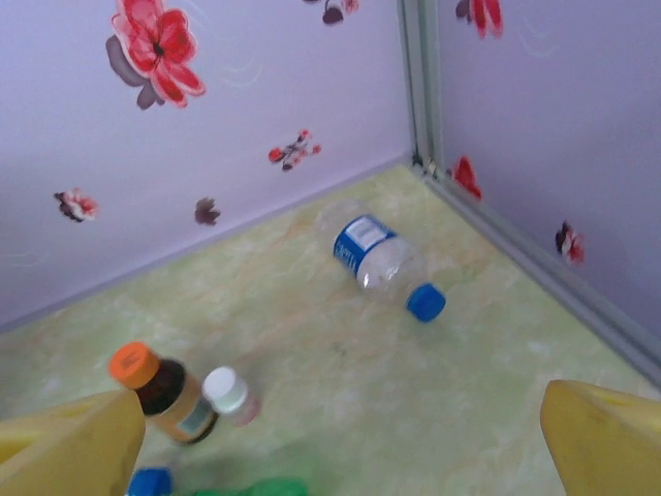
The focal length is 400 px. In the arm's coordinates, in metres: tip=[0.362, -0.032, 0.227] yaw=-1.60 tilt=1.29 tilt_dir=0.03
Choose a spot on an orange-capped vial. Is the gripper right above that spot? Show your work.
Orange-capped vial: pixel (165, 393)
Going straight down, the gripper lands: below the picture
Error right in the picture ≈ -0.157 m
Error up in the picture ≈ 0.099 m
Picture right, in the arm's axes = (cos(yaw), sin(yaw)) = (cos(-1.60), sin(-1.60)) = (-0.029, -1.000)
Picture up, in the arm's axes = (-sin(yaw), cos(yaw)) = (1.000, -0.029)
Move = error right · picture right + error up · picture up = -0.157 · (-0.029, -1.000) + 0.099 · (1.000, -0.029) = (0.104, 0.154) m
Goal = tip + move = (0.362, -0.032) + (0.104, 0.154) = (0.466, 0.122) m
Length of the move = √(0.104² + 0.154²) = 0.186 m
Lined up (within 0.02 m)? 0.186 ≥ 0.02, so no
